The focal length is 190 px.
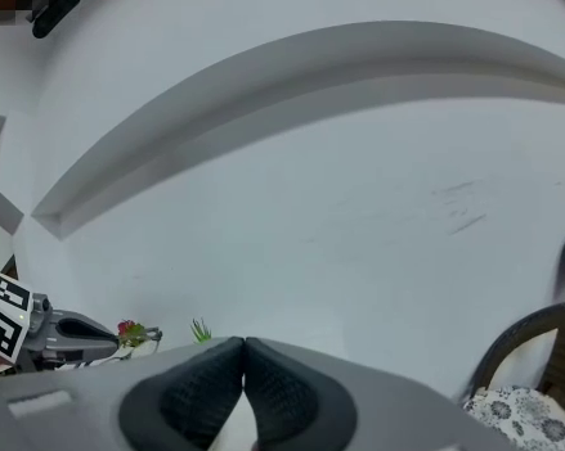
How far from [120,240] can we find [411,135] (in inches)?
40.40

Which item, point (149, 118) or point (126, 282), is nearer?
point (149, 118)

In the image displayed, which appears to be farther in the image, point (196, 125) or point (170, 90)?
point (196, 125)

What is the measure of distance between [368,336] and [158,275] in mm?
679

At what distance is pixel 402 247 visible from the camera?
0.490 meters

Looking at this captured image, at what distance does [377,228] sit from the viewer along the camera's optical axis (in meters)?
0.498

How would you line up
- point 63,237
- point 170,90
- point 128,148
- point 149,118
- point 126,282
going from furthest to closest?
point 63,237 → point 126,282 → point 128,148 → point 149,118 → point 170,90

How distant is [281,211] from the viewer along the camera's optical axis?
0.523 m

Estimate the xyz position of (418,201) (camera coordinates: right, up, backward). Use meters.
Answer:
(0.369, 0.069, -0.490)

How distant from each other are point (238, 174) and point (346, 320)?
50.7 cm

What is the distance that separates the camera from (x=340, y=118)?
20.37 inches

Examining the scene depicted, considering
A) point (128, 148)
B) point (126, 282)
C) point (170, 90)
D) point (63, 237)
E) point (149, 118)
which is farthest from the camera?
point (63, 237)

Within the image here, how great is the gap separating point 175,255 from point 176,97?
1.542ft

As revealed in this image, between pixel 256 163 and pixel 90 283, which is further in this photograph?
pixel 90 283

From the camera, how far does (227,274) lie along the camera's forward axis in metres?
0.529

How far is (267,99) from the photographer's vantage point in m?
0.539

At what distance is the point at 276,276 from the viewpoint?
51.7 centimetres

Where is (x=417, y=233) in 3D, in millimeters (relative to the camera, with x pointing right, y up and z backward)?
(363, -15, -487)

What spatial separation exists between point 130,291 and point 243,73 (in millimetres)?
817

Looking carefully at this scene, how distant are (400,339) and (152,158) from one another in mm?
980

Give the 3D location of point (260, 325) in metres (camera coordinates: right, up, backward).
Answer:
(-0.056, -0.289, -0.515)

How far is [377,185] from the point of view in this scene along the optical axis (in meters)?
0.502

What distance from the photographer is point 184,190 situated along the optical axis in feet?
1.818
